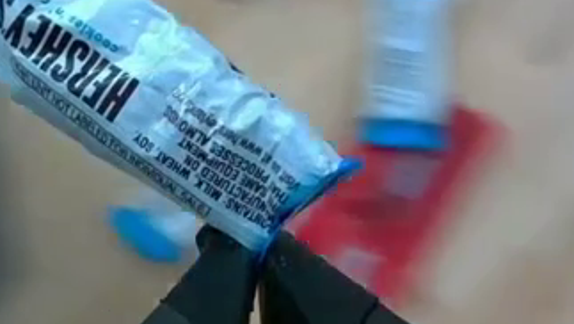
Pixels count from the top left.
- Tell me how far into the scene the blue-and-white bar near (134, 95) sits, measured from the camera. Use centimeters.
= 9.3
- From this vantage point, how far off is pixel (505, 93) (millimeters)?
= 316
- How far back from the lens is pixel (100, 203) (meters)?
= 0.265
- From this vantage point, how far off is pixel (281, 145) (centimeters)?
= 9.8
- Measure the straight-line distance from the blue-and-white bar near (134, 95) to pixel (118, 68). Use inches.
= 0.2
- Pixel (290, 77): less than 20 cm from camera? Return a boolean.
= False
